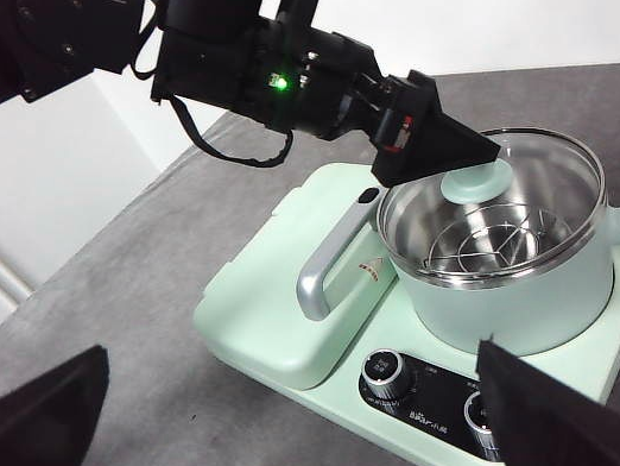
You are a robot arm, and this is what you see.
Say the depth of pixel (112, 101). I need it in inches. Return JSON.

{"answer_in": 62}

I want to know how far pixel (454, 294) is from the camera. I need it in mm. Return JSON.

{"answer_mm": 366}

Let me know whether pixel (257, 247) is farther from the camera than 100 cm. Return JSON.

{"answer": false}

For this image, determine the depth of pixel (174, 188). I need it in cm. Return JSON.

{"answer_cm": 96}

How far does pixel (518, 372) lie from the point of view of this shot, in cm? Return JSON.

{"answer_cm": 11}

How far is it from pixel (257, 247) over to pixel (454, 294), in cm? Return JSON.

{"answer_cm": 26}

